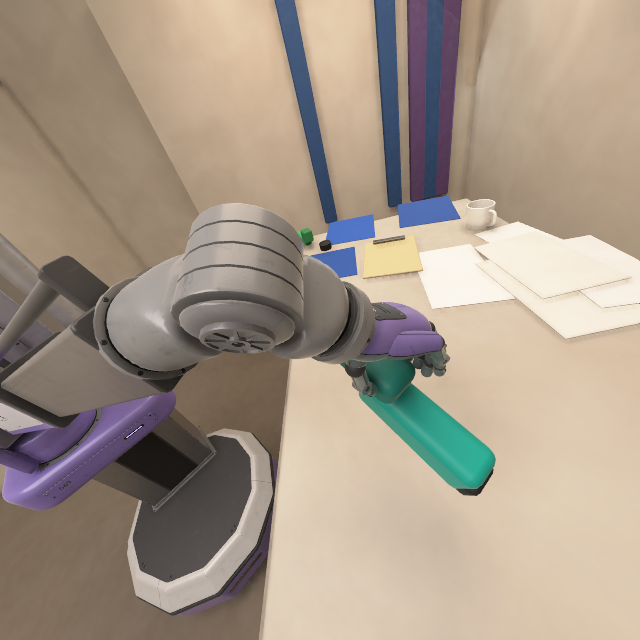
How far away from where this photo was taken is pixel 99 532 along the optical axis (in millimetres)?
1230

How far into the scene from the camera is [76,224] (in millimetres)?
2285

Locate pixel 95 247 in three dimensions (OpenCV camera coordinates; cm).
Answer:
(-215.7, -69.7, 241.8)

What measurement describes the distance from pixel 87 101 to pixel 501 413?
330.8cm

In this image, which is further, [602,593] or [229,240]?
[602,593]

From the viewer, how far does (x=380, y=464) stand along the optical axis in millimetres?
480

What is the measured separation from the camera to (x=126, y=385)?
19.8 cm

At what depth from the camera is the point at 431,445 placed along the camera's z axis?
0.303 m

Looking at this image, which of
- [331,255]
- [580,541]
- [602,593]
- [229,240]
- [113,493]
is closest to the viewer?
[229,240]

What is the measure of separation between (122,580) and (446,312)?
1678mm

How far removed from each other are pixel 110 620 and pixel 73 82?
3331 mm

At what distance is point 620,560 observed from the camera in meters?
0.328

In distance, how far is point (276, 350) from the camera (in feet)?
0.538

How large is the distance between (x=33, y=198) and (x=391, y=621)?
3.199 meters

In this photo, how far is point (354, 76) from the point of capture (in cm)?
178.8

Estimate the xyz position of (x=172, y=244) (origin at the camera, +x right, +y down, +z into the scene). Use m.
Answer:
(-1.627, -0.833, 2.776)

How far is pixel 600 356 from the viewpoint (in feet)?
1.749

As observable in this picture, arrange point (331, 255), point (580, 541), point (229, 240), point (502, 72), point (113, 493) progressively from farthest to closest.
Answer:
point (502, 72) > point (113, 493) > point (331, 255) > point (580, 541) > point (229, 240)

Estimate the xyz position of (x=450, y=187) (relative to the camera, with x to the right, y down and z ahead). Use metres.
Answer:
(1.168, -1.186, 2.252)

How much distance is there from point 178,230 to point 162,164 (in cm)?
60.8

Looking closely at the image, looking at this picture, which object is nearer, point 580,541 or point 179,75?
point 580,541

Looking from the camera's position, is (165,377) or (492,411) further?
(492,411)

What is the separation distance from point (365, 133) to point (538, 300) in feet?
6.416
